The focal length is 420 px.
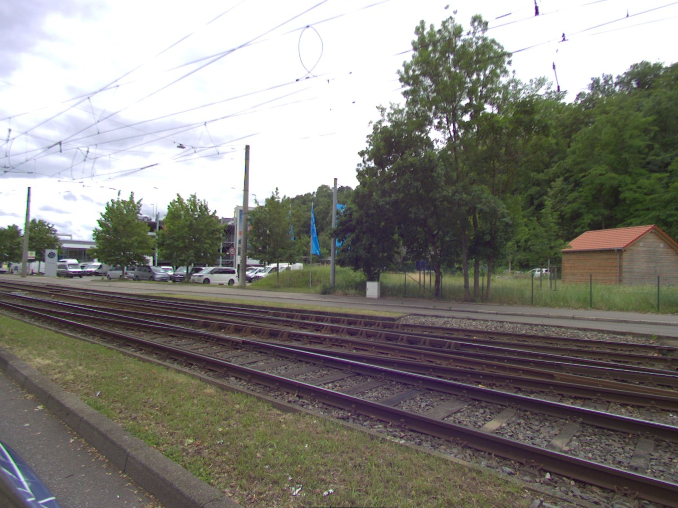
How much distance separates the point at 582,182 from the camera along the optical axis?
57601mm

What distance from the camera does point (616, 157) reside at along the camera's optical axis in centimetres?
5094

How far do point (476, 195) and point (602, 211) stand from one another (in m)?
39.6

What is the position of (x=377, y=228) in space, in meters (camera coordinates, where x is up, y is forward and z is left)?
(1.50, 25.79, -2.37)

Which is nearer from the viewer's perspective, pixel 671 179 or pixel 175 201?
pixel 175 201

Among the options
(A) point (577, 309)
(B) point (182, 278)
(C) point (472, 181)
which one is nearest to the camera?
(A) point (577, 309)

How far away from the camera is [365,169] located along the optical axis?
24.6 m

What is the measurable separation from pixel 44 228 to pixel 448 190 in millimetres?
63610

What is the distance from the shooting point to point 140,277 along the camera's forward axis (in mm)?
50230

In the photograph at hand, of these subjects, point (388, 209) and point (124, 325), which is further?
point (388, 209)

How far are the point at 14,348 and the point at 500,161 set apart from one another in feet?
63.5

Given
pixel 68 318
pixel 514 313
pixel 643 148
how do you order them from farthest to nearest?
pixel 643 148
pixel 514 313
pixel 68 318

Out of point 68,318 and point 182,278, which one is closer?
point 68,318

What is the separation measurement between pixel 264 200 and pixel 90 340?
25312 mm

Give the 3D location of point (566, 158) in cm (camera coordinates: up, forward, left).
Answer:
(1422, 6419, -3494)

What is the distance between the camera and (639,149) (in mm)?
50436

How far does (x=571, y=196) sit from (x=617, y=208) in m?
5.88

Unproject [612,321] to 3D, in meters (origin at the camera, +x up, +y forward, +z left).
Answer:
(-2.55, 16.19, -10.63)

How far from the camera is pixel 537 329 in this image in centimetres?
1137

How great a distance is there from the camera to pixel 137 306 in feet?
61.5

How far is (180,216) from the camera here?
128ft

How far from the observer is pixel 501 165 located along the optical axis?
21.4 meters

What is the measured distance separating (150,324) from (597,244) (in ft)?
108
